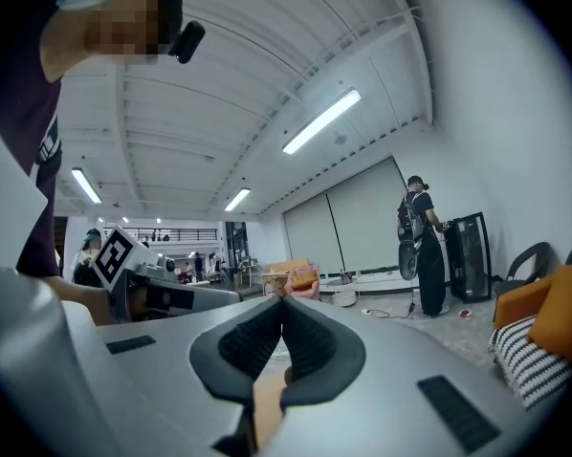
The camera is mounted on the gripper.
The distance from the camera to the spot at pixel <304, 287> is 2.72 metres.
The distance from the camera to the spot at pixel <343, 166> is 3.30 metres.
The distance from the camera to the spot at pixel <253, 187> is 3.77 metres.
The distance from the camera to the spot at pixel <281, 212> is 5.07 metres.
